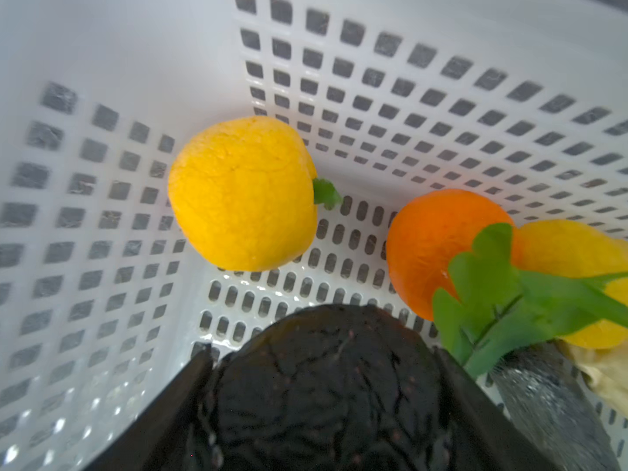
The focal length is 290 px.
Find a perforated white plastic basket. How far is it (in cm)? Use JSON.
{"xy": [441, 72], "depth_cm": 8.8}
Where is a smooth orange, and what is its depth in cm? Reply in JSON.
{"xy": [438, 223], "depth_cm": 12.6}
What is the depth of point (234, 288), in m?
0.168
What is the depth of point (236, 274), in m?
0.168
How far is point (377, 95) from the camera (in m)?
0.105
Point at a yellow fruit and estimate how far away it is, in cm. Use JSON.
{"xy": [243, 168], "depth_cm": 10.4}
